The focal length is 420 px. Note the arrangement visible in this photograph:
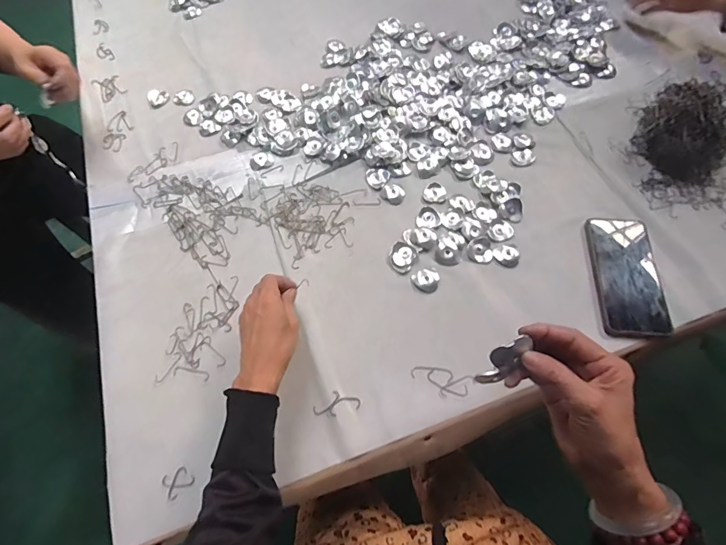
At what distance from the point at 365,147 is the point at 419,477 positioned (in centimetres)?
60.2

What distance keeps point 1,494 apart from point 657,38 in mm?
2027

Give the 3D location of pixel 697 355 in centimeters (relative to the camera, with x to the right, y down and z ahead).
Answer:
(99.1, 24.4, 129.9)

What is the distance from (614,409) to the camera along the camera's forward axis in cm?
31.8

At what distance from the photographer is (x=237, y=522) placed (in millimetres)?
360

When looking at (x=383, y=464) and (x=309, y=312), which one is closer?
(x=383, y=464)

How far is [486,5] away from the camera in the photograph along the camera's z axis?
2.694ft

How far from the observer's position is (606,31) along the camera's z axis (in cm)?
79.1

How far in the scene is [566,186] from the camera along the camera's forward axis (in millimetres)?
643

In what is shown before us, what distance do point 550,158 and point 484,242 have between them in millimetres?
197

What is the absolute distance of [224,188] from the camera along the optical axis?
2.134ft

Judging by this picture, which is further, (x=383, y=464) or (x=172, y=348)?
(x=172, y=348)

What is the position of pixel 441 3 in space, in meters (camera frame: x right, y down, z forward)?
(0.158, -0.546, 0.836)

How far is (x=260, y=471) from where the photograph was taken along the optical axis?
411mm

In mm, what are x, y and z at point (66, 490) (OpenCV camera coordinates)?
(-931, 683, 1325)

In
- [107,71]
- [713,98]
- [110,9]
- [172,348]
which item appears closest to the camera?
[172,348]

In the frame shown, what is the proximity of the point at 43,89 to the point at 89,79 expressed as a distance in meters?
0.21

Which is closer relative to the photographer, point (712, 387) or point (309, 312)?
point (309, 312)

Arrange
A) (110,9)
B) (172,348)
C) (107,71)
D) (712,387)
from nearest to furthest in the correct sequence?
(172,348) < (107,71) < (110,9) < (712,387)

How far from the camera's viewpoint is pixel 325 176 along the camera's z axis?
0.66 m

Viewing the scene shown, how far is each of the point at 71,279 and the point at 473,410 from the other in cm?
91.4

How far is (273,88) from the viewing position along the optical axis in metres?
0.74

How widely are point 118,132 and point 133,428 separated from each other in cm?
49.9
